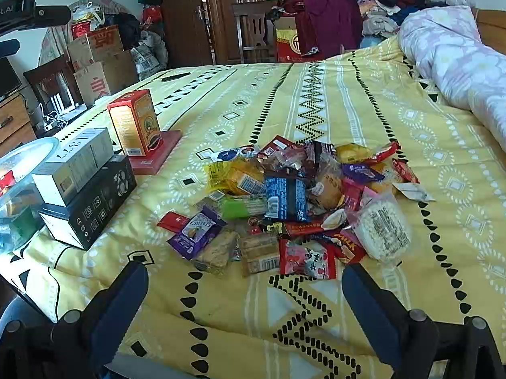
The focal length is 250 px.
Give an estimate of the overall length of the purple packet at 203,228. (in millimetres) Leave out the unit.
74
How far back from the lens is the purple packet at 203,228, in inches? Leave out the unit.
12.8
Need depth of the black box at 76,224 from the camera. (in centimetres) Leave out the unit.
30.5
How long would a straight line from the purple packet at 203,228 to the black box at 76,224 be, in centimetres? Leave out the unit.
19.8
